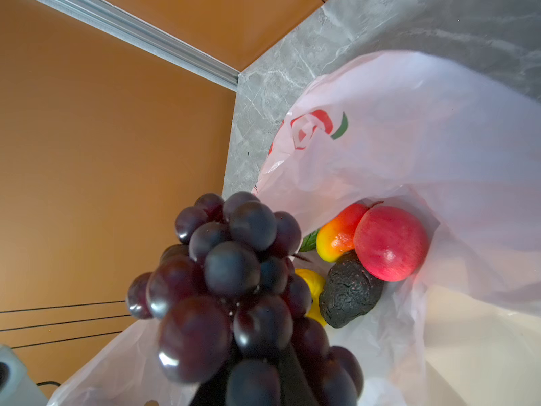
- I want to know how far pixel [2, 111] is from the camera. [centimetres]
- about 41.2 centimetres
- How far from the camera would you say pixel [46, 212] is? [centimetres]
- about 46.4 centimetres
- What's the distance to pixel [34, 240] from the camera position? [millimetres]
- about 457 millimetres
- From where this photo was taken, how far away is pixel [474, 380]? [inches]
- about 7.0 inches
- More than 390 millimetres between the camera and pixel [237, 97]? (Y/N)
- Y
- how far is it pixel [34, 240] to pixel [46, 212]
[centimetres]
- about 5.9 centimetres
